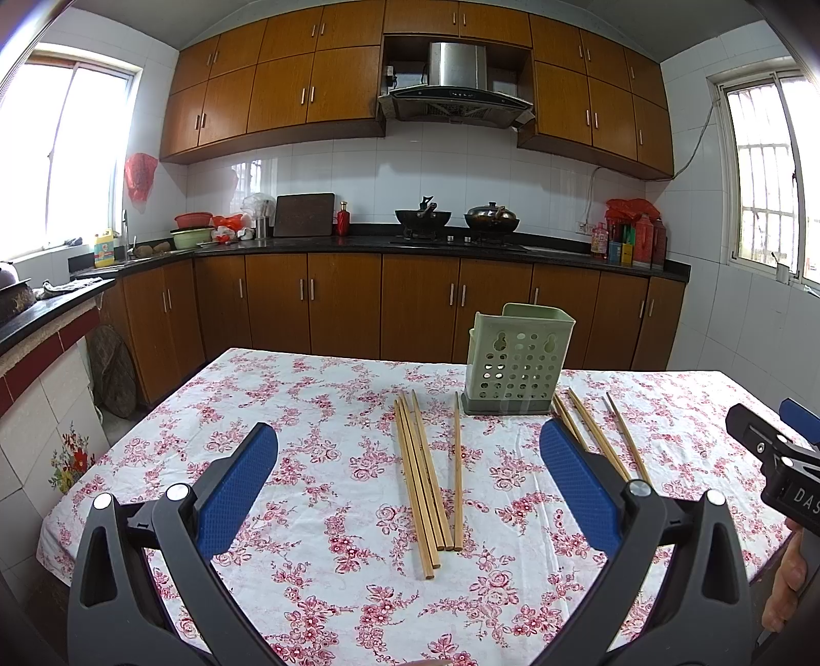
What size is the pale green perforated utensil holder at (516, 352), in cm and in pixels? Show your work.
Actual size ≈ 15.2 cm
Edges: (512, 414), (524, 304)
Apparent size = √((524 - 512)² + (414 - 304)²) = 111 px
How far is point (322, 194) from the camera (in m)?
1.866
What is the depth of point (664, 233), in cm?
153.2
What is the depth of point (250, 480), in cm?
8.6
